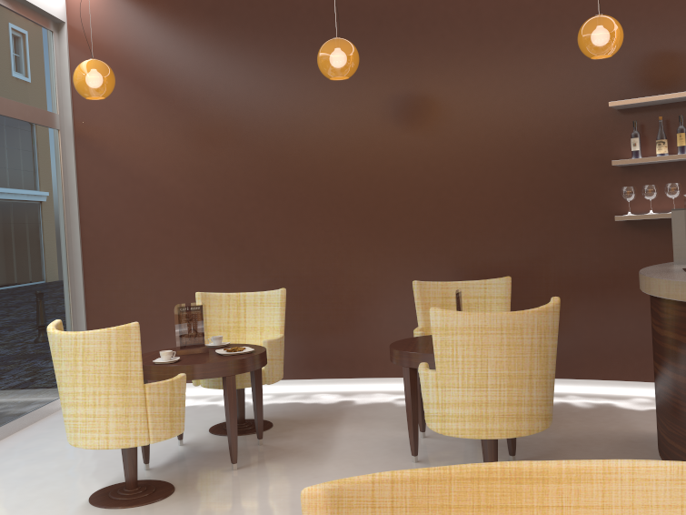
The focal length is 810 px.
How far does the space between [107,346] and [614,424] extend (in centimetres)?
343

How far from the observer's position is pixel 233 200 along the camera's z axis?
7.33 m

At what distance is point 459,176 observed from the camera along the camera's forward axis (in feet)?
22.6

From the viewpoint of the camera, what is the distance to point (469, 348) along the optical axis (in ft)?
13.1

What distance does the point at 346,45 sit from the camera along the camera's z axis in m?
5.56

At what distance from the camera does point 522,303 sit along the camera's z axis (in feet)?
22.2

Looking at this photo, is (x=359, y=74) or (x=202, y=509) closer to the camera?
(x=202, y=509)

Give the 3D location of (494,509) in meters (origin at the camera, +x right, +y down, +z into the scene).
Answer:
(0.28, 0.47, 1.51)

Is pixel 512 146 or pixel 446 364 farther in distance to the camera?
pixel 512 146

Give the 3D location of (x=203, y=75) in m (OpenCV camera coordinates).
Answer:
(-1.28, -1.66, 7.31)

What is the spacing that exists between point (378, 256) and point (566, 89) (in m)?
2.10

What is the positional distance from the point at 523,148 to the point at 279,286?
245 cm

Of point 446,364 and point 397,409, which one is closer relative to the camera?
point 446,364

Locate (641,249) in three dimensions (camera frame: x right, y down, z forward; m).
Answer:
(2.33, -0.06, 6.31)

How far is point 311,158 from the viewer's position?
7.20 m

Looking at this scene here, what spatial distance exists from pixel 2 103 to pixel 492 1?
4079 mm

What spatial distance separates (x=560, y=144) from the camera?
6.56 metres

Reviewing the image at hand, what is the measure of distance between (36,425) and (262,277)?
7.39ft

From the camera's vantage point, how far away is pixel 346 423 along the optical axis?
5.99 meters

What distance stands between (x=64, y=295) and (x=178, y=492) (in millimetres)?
3282

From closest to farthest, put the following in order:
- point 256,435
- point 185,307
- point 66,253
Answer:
point 185,307
point 256,435
point 66,253

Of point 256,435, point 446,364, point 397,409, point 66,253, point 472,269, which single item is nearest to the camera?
point 446,364

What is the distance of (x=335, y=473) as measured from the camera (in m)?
4.79
